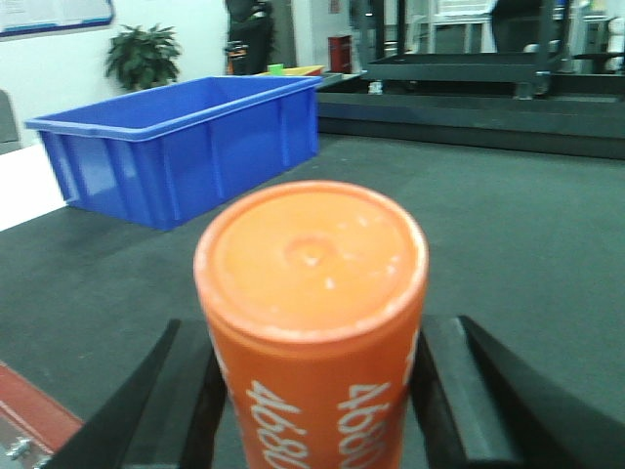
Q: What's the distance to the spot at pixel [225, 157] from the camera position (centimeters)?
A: 87.6 centimetres
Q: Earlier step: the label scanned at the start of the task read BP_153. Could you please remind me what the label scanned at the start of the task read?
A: The label read BP_153.
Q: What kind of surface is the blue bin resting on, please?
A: A flat, dark grey surface
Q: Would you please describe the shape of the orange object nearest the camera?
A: It is roughly cylindrical with a rounded top edge.
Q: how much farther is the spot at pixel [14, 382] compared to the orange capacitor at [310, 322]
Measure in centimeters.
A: 41.2 centimetres
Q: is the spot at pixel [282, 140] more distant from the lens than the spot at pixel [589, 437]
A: yes
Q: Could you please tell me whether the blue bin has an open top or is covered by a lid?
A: The blue bin has an open top.
